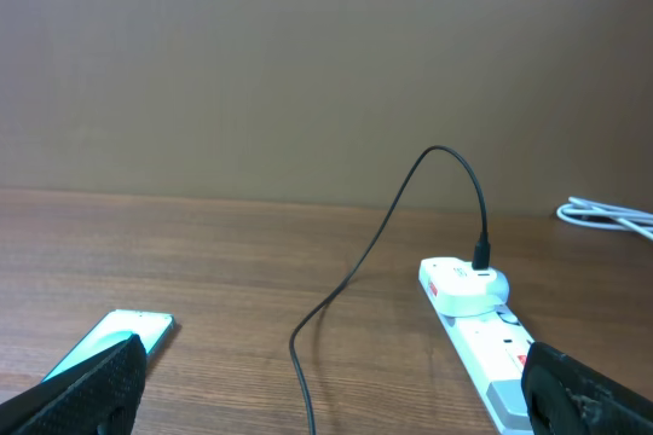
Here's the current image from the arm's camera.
How much more must the gripper move forward for its fingers to be level with the phone, in cm? Use a full sentence.
Answer:
Along where the gripper points, the separation between its tips and the phone is 21.8 centimetres.
Give the lateral move that would center the gripper on the phone. Report lengths in cm. Use a full sentence.
Answer:
The TCP must translate sideways to align with the phone, by 19.8 centimetres to the left.
